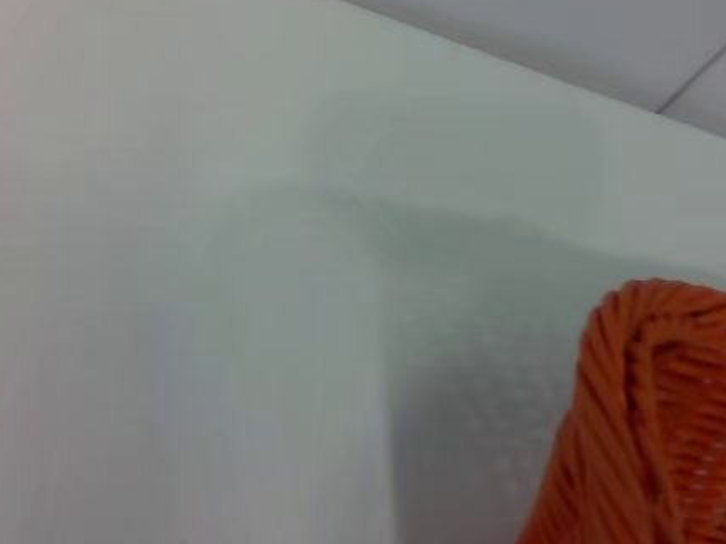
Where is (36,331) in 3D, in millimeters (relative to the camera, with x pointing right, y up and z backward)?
(-75, -14, -239)

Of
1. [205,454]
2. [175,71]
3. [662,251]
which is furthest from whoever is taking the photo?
[662,251]

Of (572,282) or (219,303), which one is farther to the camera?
(572,282)

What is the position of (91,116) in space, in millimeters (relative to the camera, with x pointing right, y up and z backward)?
(-73, 42, -280)

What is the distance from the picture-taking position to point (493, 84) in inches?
14.85

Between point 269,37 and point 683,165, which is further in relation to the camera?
point 683,165

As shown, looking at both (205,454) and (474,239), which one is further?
(474,239)

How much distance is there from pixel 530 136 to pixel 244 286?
14.5 centimetres

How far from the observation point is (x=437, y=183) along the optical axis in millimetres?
333

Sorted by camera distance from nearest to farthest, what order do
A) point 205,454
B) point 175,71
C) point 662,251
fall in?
point 205,454 < point 175,71 < point 662,251

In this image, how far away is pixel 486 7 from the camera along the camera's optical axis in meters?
0.371

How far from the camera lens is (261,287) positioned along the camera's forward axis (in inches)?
10.88

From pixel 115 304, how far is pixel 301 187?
74mm

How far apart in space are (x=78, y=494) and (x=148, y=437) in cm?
2.1

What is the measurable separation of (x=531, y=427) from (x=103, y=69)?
159 mm

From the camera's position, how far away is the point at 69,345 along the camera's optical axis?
0.790 feet

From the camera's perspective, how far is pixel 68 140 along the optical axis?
0.271m

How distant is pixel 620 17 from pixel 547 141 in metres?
0.054

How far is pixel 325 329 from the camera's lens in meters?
0.279

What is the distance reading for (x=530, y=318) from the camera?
0.321m

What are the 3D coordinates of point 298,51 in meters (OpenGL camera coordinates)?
(-0.021, 0.072, -0.335)

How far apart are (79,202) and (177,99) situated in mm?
50

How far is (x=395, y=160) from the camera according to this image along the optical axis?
1.083 ft
